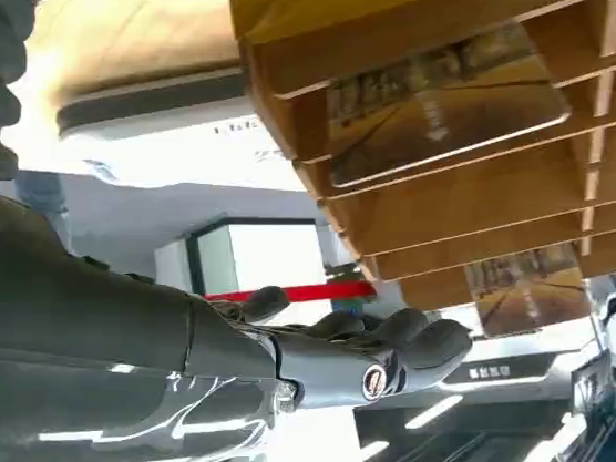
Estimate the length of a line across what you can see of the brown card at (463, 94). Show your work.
Actual size ≈ 5.5 cm
Endpoints: (329, 135), (546, 69)
Size in the image = √((546 − 329)² + (135 − 69)²) = 227 px
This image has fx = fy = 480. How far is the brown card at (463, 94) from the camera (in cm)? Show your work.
Depth = focal length × actual size ÷ size in the image = 480 × 5.5 ÷ 227 = 11.6 cm
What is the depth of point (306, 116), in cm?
16.8
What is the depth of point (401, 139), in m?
0.116
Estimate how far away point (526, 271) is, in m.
0.249
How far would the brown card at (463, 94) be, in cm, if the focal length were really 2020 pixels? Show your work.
Depth = focal length × actual size ÷ size in the image = 2020 × 5.5 ÷ 227 = 48.9 cm
